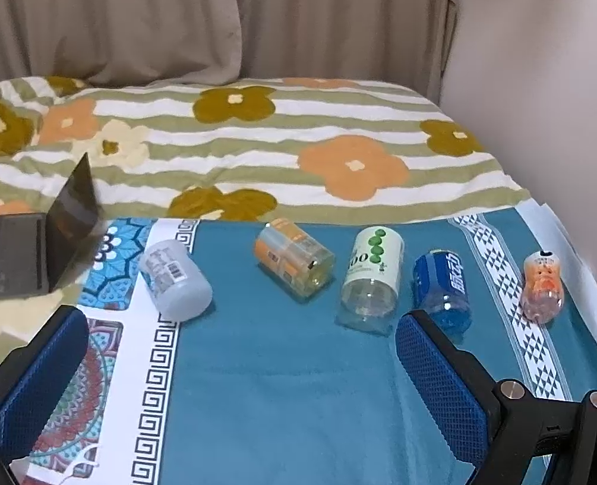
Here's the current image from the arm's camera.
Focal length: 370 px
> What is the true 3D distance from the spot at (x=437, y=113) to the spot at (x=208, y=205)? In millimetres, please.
Approximately 906 mm.
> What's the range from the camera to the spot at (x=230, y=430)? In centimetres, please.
Its depth is about 30.4 cm.
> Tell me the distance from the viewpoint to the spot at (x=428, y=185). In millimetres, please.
I'd estimate 889 mm.
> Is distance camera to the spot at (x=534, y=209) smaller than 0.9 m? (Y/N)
Y
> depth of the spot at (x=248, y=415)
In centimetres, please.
Maybe 31.6 cm.
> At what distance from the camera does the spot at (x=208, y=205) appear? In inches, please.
Its depth is about 31.0 in.
